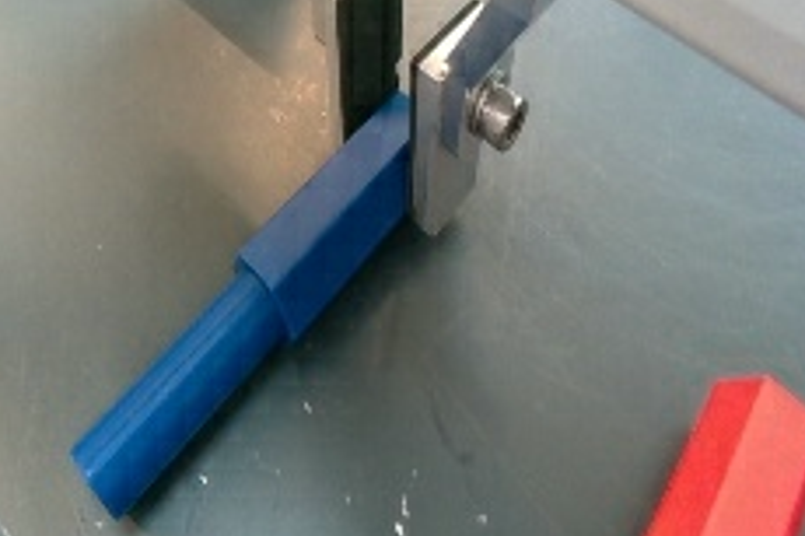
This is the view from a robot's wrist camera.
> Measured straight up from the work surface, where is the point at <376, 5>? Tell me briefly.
It's 3.4 cm up.
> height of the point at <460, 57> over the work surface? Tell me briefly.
It's 4.2 cm up.
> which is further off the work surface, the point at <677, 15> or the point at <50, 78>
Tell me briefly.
It's the point at <677, 15>.
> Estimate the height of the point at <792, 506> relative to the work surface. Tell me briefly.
It's 2.0 cm up.
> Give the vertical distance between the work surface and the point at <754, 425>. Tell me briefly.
It's 2.0 cm up.
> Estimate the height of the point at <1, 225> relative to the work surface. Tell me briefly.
Its height is 0.0 cm.
